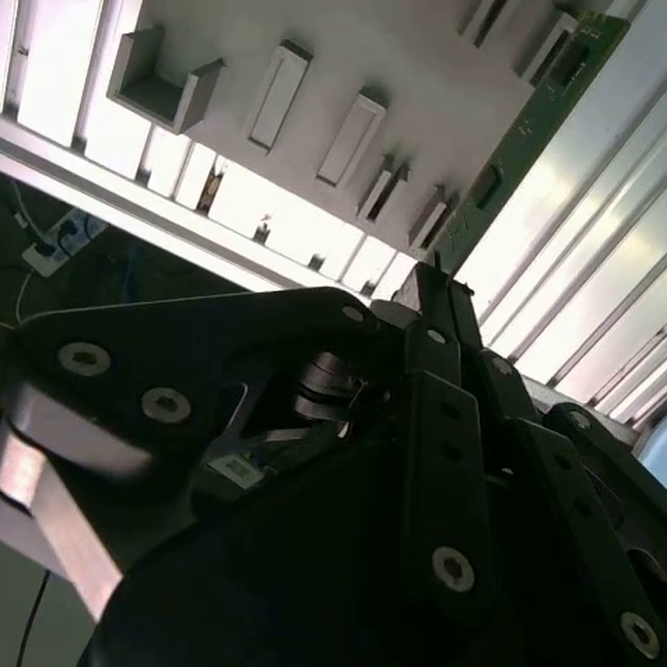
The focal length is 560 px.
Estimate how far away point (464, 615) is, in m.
0.061
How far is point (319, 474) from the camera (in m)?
0.079
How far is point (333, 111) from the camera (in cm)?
30.9
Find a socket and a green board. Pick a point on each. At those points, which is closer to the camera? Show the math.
Socket: at (76, 241), depth ≈ 125.1 cm
Green board: at (536, 132), depth ≈ 16.1 cm
Depths: 16.1 < 125.1
Closer: green board
